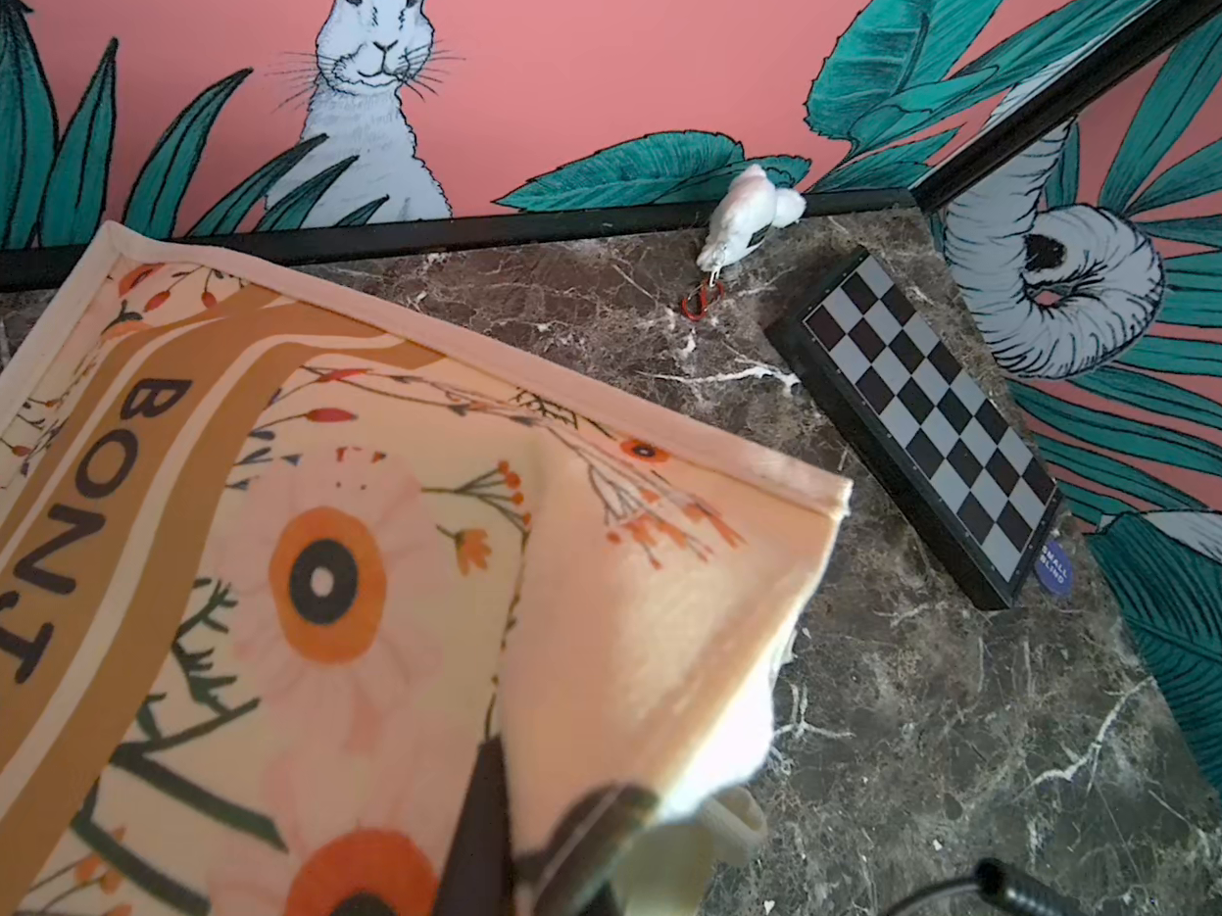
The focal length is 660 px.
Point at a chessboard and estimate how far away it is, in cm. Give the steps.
Position in the image: (973, 489)
Endpoints: (813, 290), (1032, 563)
Span in the image = √((1032 - 813)² + (563 - 290)²) = 350 px
Actual span ≈ 28.3 cm
Distance from the camera = focal length × actual span / span in the image = 660 × 28.3 / 350 = 53.4 cm
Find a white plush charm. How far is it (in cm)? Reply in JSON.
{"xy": [757, 208], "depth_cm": 53.1}
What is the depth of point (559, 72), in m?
0.428
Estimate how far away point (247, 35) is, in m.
0.334
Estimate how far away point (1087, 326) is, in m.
0.663
